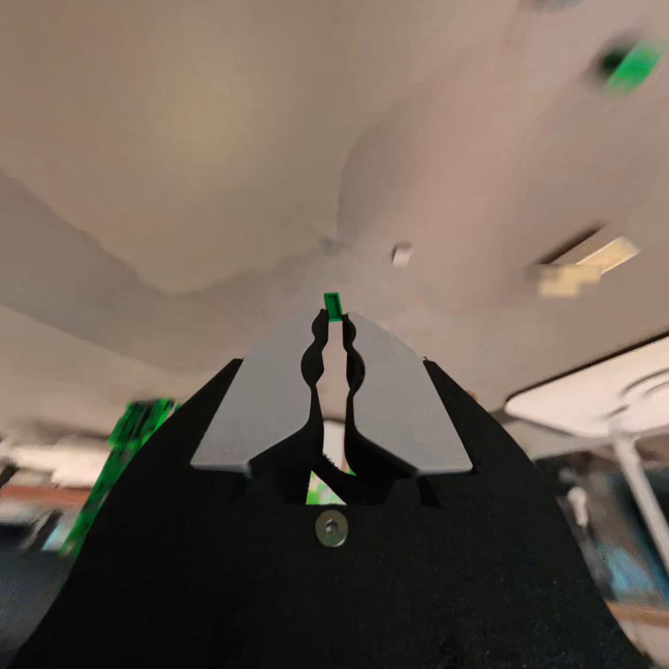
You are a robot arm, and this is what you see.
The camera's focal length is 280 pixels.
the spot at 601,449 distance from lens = 253.5 centimeters
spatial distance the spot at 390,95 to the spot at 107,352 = 28.5 centimeters
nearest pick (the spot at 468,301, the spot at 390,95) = the spot at 390,95
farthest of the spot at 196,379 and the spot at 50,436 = the spot at 50,436
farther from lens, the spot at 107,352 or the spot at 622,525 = the spot at 622,525
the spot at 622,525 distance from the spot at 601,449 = 80.0 centimeters
